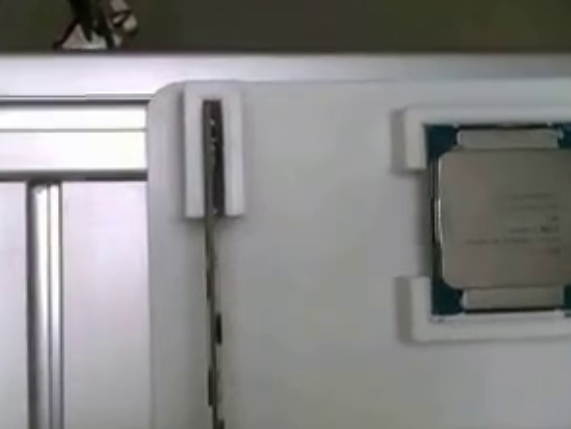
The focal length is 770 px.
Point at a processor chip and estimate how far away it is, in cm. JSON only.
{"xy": [511, 199], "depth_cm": 20.9}
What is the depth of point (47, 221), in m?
0.226
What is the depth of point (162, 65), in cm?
22.6
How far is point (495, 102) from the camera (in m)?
0.218
